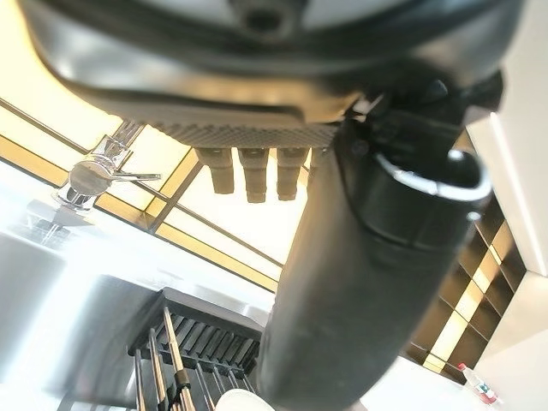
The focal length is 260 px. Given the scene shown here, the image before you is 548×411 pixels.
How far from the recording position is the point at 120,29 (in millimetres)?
41

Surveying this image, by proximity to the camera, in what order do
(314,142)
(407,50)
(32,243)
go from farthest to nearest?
(32,243) → (314,142) → (407,50)

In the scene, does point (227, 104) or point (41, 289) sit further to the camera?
point (41, 289)

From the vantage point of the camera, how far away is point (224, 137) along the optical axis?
7.0cm

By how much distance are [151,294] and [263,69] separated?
0.40m

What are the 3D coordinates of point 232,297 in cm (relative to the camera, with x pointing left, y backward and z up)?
(9.6, -46.4, -14.3)

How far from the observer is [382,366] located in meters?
0.07

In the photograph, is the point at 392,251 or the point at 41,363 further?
the point at 41,363

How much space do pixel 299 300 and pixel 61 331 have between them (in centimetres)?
41.6

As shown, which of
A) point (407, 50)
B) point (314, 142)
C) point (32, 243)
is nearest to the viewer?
point (407, 50)

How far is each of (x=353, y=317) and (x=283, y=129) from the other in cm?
5.0

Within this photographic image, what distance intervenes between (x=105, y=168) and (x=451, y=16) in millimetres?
391

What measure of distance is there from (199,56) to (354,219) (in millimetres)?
42

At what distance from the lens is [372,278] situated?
58 mm

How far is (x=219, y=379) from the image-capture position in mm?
386

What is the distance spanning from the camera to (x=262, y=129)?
65mm

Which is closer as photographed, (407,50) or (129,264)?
(407,50)

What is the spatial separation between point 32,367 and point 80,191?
9.30 inches

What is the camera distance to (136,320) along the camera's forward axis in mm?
360

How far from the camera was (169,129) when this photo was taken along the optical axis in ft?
0.22

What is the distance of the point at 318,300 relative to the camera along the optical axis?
6.6cm

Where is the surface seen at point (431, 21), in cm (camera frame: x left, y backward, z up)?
(-2.3, -4.0, 3.0)

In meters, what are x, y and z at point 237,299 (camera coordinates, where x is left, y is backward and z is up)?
(0.089, -0.472, -0.149)
